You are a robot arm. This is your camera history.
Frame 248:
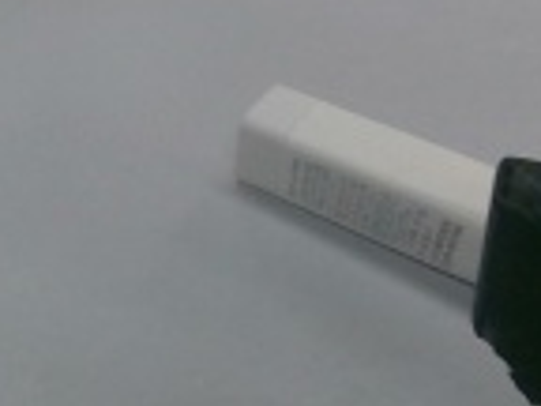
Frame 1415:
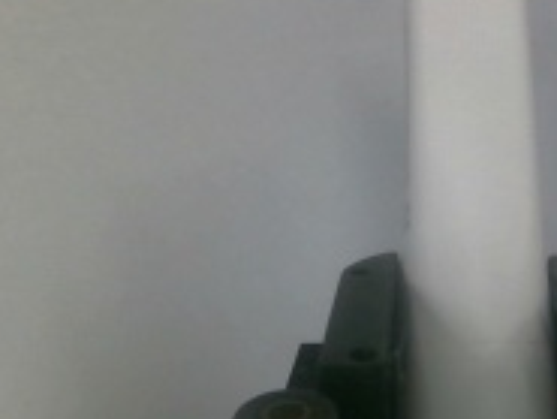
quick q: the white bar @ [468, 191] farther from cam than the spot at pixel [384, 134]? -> no
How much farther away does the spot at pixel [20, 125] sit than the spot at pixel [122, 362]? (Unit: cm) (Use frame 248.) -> Just about 4.5 cm.
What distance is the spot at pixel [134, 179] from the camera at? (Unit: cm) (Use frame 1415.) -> Depth: 18.2 cm.
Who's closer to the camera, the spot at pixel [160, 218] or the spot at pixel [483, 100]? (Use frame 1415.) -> The spot at pixel [483, 100], I think.
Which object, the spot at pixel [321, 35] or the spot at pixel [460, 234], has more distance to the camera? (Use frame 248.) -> It would be the spot at pixel [321, 35].
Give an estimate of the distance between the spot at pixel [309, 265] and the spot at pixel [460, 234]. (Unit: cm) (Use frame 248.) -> My estimate is 3.2 cm.
